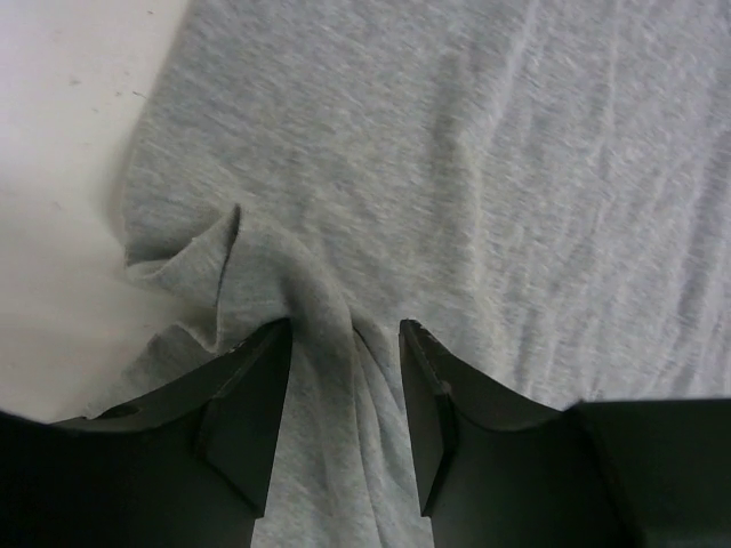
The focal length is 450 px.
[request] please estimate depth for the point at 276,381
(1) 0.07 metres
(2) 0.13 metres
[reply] 2
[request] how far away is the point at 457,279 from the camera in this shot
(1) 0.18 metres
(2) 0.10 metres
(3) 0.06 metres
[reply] 1
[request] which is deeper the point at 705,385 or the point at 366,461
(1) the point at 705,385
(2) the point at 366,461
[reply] 1
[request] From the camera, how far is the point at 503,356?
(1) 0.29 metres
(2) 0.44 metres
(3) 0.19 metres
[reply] 3
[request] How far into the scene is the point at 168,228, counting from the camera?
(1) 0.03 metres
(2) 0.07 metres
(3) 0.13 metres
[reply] 3
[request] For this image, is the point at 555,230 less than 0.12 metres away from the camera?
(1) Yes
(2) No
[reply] 2
